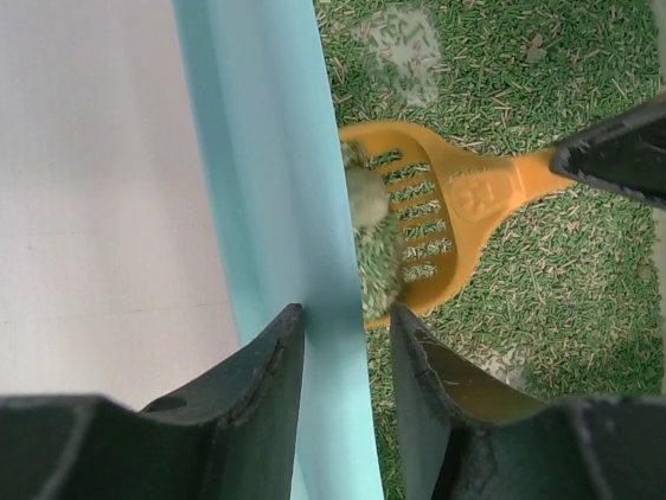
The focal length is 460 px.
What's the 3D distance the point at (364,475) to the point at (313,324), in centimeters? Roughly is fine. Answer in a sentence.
The point at (364,475) and the point at (313,324) sit about 6 centimeters from each other.
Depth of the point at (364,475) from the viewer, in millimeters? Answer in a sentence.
The point at (364,475) sits 160 millimeters from the camera.
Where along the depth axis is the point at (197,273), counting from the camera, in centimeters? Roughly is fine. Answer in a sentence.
The point at (197,273) is at a depth of 27 centimeters.
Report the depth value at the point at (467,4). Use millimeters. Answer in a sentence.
Measured from the camera, the point at (467,4) is 285 millimeters away.
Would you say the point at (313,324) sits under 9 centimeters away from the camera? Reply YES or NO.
NO
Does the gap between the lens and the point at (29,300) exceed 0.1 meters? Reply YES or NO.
YES
